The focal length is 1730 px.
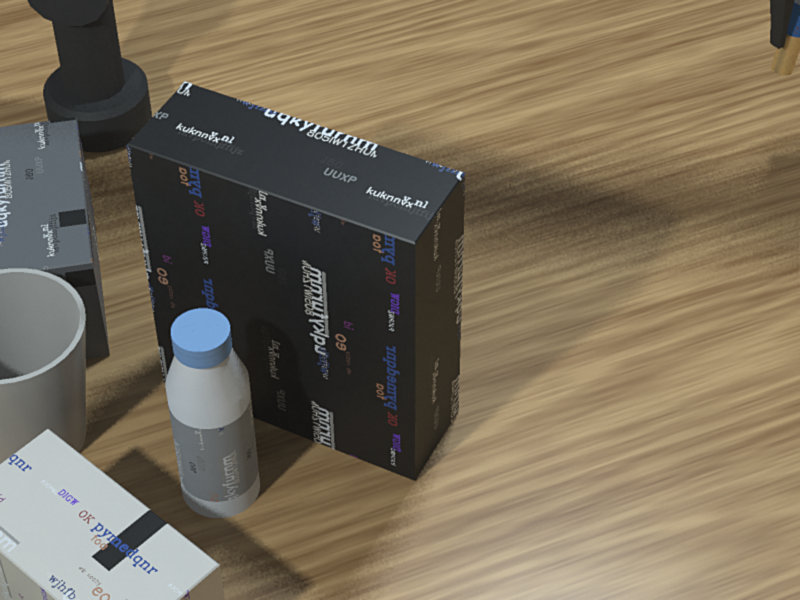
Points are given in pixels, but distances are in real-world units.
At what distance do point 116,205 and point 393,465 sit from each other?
288 millimetres

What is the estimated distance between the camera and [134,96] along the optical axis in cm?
115.3

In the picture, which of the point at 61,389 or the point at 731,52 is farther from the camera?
the point at 731,52

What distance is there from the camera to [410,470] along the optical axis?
96.5 cm

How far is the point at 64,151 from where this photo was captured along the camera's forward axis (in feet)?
3.432

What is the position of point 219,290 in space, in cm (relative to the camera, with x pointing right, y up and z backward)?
(-9.8, 0.5, -93.5)

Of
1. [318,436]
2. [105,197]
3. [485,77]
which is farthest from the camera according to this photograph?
[485,77]

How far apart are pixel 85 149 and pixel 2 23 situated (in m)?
0.167

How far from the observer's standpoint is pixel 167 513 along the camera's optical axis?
957mm

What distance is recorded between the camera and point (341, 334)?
0.911m

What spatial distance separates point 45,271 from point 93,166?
0.193 metres

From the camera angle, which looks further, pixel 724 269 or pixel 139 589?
pixel 724 269

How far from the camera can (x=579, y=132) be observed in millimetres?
1178

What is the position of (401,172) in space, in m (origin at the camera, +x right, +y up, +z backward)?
(0.001, 0.064, -0.871)

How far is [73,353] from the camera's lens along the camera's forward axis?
0.917 metres

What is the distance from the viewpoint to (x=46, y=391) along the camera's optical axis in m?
0.917

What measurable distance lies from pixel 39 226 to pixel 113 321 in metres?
0.087

